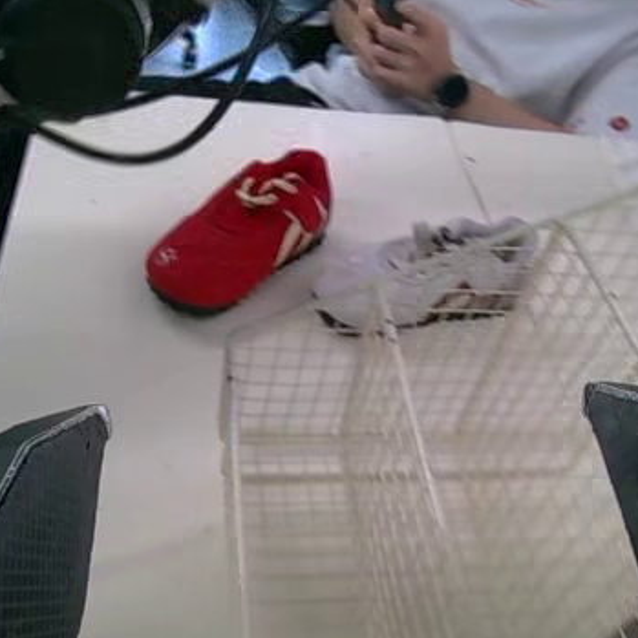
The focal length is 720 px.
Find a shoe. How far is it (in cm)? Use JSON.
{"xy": [265, 218], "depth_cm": 49.0}
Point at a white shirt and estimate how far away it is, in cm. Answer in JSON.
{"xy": [598, 53], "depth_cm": 89.1}
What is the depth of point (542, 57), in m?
0.912
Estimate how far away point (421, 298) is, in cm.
47.7
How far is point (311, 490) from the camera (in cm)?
40.7
